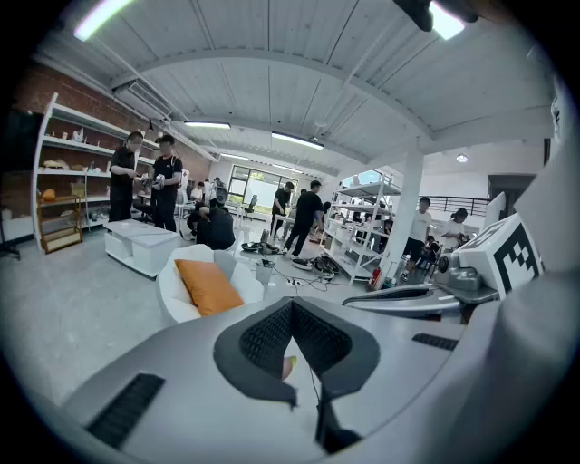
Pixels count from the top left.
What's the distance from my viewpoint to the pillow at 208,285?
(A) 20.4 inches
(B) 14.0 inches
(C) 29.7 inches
(C)
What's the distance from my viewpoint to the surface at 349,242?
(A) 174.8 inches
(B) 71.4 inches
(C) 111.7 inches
(C)
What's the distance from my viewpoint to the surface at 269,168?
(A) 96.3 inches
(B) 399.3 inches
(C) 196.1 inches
(C)
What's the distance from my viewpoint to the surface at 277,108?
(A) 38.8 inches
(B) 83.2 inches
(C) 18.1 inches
(B)
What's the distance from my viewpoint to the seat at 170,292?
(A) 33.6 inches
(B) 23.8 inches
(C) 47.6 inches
(B)
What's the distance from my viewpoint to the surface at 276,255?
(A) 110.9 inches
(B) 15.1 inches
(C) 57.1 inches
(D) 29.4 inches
(A)
